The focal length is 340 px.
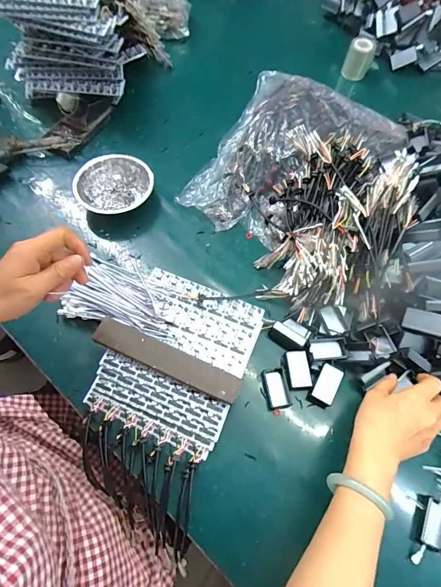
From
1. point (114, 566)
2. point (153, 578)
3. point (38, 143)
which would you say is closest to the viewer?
point (114, 566)

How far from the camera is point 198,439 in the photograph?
43.2 cm

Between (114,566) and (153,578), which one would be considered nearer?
(114,566)

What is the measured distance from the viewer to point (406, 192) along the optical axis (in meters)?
0.472

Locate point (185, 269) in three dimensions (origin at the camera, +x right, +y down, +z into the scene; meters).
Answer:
(-0.058, -0.040, 0.559)

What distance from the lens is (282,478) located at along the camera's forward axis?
42.5cm

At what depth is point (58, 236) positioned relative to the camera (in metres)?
0.357

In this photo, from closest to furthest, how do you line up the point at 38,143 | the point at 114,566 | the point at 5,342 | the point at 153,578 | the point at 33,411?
1. the point at 114,566
2. the point at 153,578
3. the point at 33,411
4. the point at 38,143
5. the point at 5,342

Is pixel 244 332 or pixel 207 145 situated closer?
pixel 244 332

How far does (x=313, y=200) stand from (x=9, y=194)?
517 millimetres

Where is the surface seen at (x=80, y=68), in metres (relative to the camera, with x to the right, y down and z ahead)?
(-0.272, -0.439, 0.659)

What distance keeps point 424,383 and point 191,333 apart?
0.983ft

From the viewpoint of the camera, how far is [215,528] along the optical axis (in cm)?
40.2

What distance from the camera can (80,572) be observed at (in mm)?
395

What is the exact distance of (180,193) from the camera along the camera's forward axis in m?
0.616

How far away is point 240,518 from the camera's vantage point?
40.6 centimetres

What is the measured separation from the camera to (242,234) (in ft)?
1.937

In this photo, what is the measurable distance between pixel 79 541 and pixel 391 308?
50.4cm

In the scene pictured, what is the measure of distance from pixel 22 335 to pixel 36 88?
511 mm

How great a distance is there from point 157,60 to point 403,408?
2.741 feet

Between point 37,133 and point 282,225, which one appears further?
point 37,133

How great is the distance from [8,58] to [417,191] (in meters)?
0.760

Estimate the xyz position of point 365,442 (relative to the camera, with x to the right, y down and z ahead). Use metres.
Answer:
(0.166, 0.172, 0.391)
